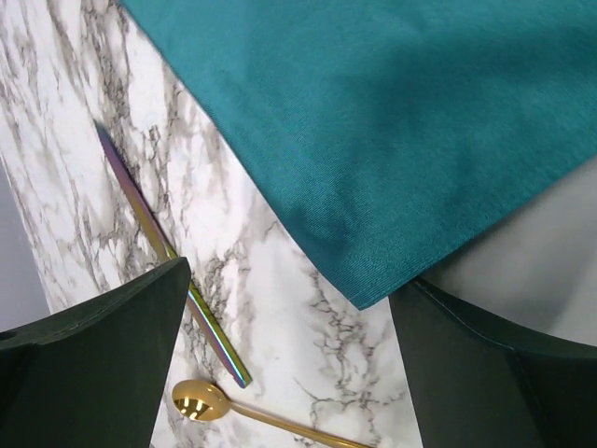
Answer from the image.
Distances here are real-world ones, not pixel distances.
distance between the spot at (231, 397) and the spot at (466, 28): 280 mm
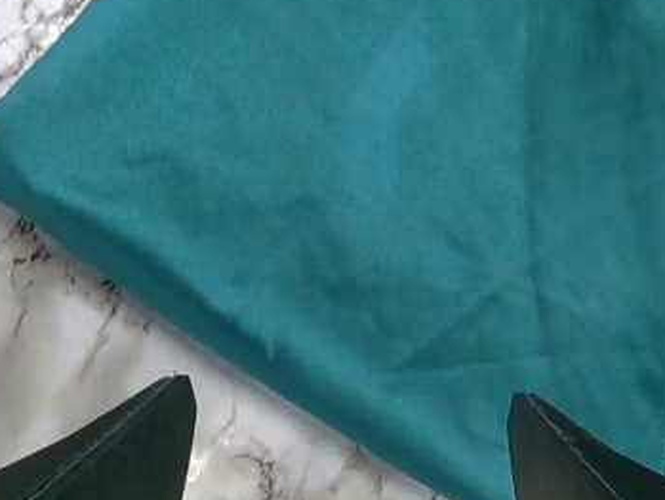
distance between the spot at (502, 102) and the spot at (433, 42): 31 mm
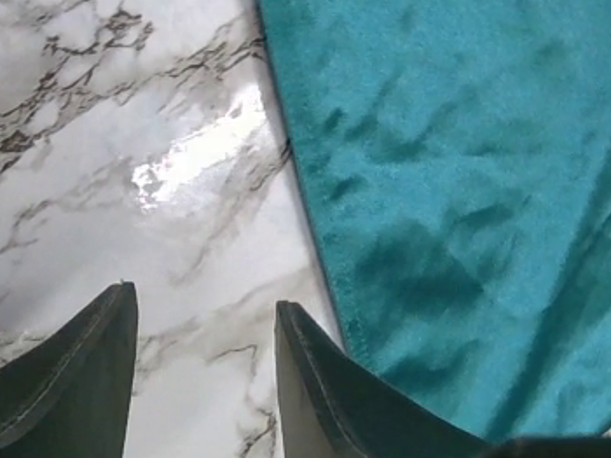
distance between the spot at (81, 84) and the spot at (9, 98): 19 mm
